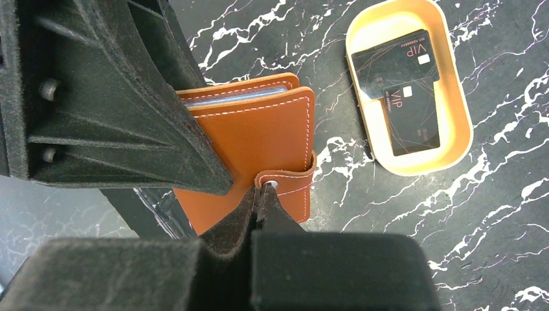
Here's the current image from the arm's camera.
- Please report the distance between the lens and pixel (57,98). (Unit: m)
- Its depth is about 0.091 meters.
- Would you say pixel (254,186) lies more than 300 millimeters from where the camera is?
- no
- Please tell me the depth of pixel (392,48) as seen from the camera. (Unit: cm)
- 31.7 centimeters, roughly.
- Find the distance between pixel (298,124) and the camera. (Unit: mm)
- Depth: 126 millimeters.
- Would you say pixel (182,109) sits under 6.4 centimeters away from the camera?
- no
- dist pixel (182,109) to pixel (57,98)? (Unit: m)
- I get 0.039 meters.
